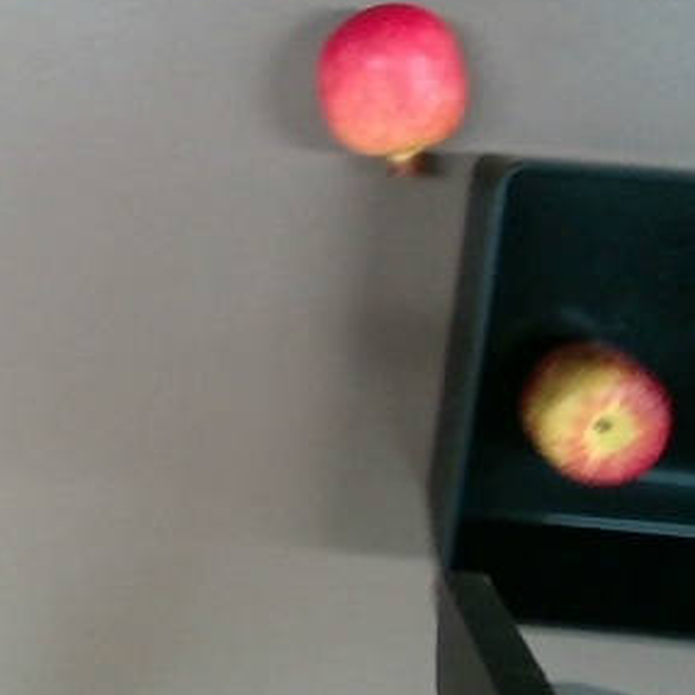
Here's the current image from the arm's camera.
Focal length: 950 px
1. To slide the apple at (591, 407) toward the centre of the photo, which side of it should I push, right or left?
right
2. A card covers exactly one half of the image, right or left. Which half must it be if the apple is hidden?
right
